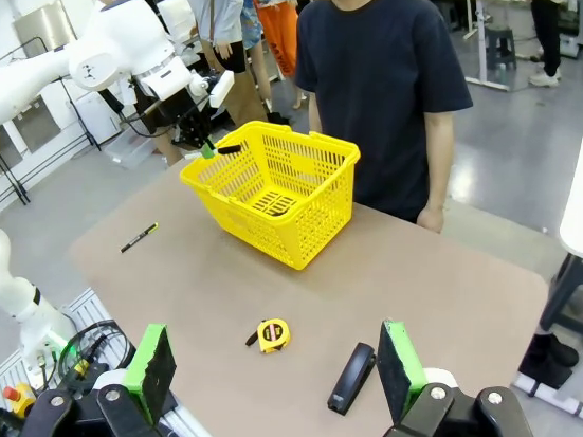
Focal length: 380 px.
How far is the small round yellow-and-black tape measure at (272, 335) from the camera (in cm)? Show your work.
True span ≈ 6.9 cm
Opposite edges: (261, 350), (284, 321)
Span in the image = √((284 - 261)² + (350 - 321)²) = 37 px
Distance from the camera = focal length × true span / span in the image = 380 × 6.9 / 37 = 70.9 cm
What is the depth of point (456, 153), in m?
2.374
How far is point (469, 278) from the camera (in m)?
0.669
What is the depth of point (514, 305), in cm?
59.3
